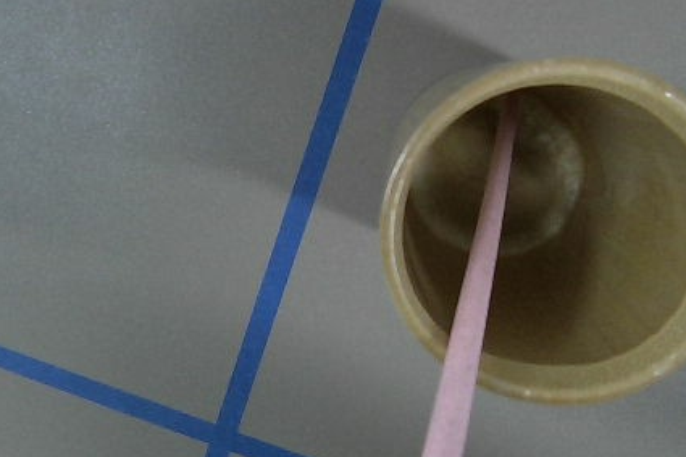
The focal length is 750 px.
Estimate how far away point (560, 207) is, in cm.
28.7
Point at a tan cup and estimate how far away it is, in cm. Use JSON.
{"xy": [623, 244], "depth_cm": 22.6}
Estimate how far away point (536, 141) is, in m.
0.282
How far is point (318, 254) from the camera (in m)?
0.307
